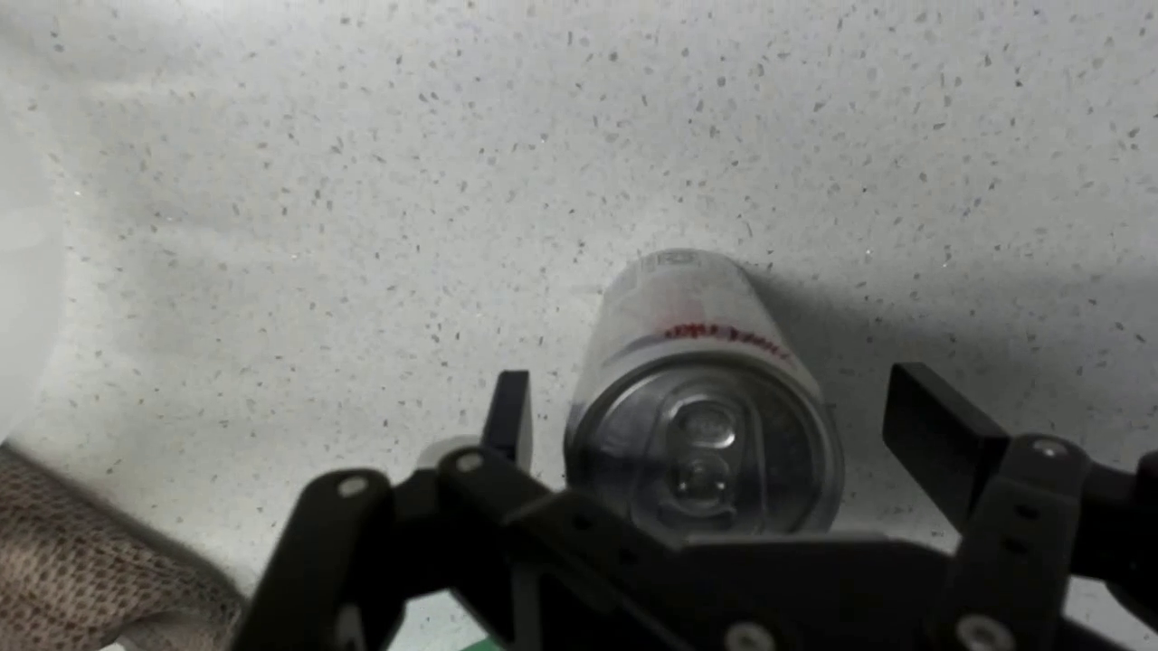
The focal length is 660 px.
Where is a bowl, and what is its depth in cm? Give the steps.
Pixel: (26, 272)
Edge pixels: (32, 117), (32, 410)
Apparent span = 410 - 117 = 293 px
Actual span ≈ 11.3 cm
Depth = focal length * actual span / apparent span = 660 * 11.3 / 293 = 25.5 cm
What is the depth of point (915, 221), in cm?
21.5
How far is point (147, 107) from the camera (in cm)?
22.6
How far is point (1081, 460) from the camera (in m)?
0.116
